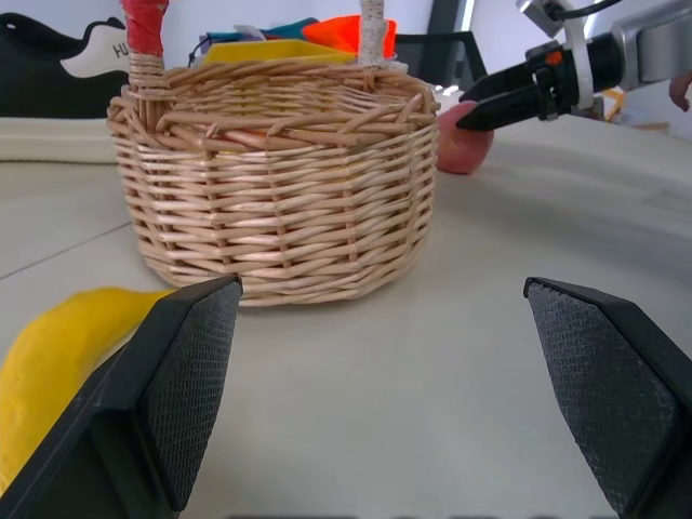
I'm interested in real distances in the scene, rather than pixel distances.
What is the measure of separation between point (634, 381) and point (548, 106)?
1.161ft

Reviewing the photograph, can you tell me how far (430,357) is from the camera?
0.717 feet

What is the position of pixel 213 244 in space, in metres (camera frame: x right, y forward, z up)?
(-0.067, 0.218, 0.009)

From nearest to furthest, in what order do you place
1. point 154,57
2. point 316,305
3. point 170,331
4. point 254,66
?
point 170,331 → point 154,57 → point 316,305 → point 254,66

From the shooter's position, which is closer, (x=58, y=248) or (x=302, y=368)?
(x=302, y=368)

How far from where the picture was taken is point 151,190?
0.211m

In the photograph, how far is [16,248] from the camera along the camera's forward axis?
0.923ft

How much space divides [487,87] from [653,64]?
0.134 metres

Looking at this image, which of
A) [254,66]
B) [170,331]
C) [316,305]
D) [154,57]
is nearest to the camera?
[170,331]

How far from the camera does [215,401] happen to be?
3.41 inches

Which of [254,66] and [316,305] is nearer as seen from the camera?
[316,305]

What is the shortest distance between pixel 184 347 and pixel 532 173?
44.8 centimetres

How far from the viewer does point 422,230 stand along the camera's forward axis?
26.5cm

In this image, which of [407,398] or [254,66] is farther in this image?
[254,66]

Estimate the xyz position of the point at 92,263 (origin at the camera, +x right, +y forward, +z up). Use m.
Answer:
(-0.162, 0.272, -0.001)

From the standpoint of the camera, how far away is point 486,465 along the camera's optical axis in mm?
170

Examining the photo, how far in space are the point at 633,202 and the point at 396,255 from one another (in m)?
0.296

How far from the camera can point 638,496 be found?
0.065m

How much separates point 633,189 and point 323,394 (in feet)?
1.339

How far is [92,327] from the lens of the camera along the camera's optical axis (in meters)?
0.192

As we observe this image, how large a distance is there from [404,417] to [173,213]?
0.494 ft

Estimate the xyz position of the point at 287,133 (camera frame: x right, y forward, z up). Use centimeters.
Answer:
(-2.6, 19.0, 5.7)

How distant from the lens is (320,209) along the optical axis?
0.686ft
